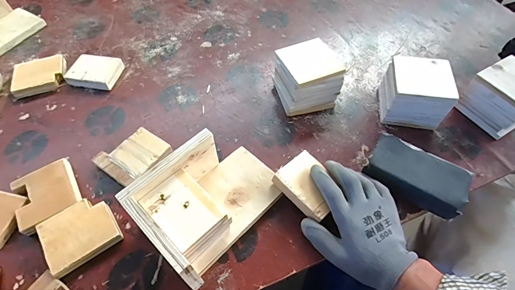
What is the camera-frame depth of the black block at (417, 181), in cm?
47.1
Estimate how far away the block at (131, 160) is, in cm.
51.0
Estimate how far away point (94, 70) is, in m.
0.615
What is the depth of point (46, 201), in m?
0.470
